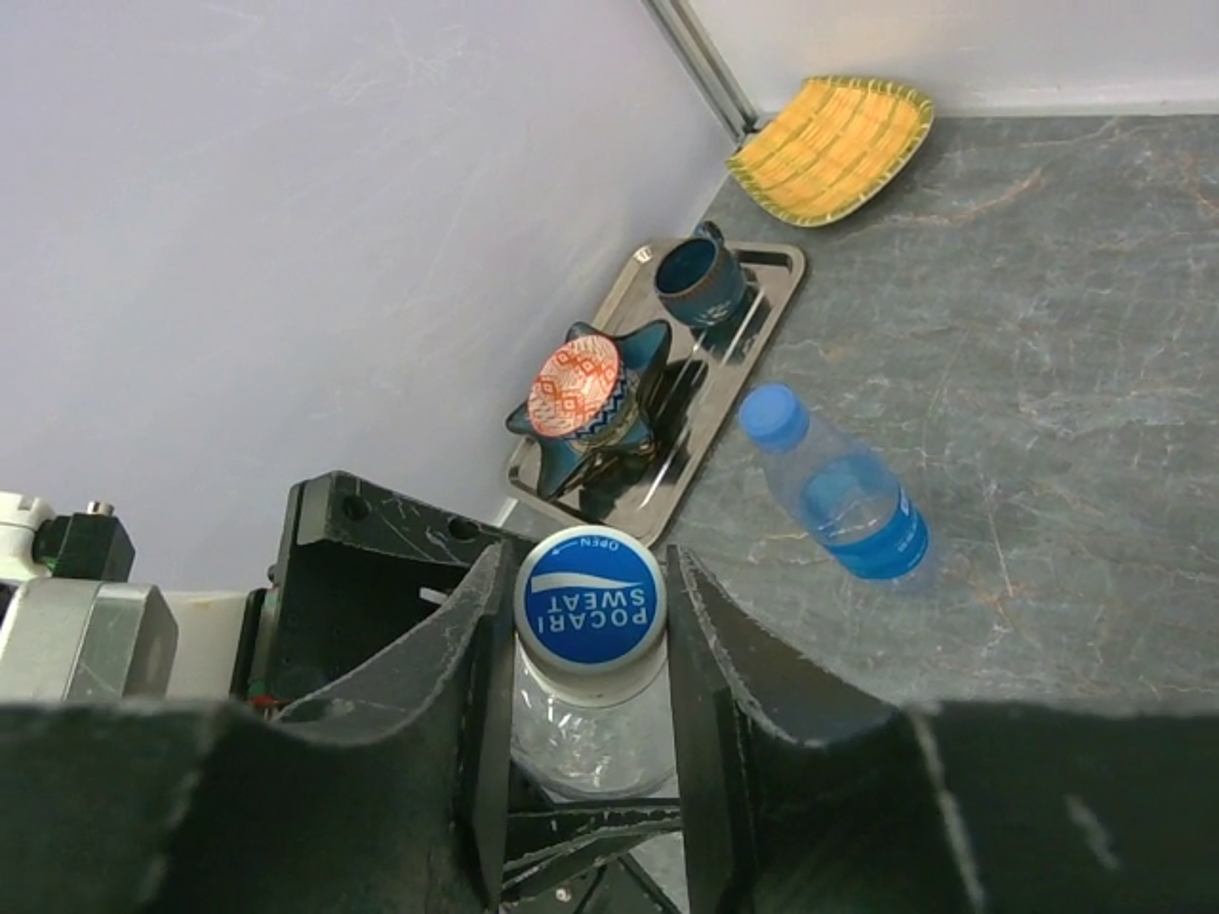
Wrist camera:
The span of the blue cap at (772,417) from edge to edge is 3.6cm.
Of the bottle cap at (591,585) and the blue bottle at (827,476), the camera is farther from the blue bottle.
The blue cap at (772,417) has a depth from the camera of 38.6cm.
